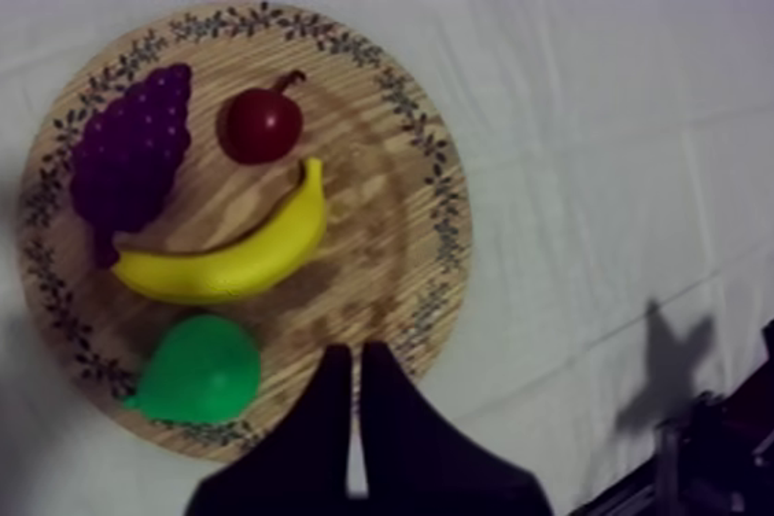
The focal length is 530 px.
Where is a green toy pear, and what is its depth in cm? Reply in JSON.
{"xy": [205, 372], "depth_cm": 29.6}
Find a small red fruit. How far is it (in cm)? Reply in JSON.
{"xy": [262, 128], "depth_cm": 32.1}
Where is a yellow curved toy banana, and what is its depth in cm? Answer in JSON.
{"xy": [232, 261], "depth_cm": 32.5}
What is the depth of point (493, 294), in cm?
41.6
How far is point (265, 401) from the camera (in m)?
0.363
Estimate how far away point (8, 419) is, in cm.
31.7
